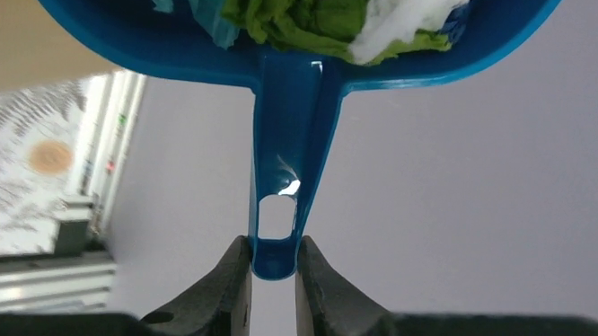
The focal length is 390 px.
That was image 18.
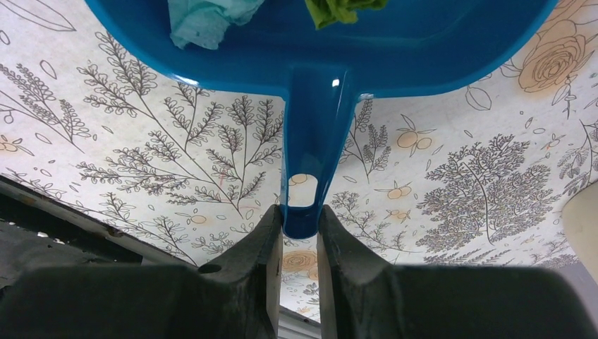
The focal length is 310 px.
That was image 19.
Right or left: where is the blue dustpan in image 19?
Right
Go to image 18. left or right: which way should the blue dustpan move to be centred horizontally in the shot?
Right
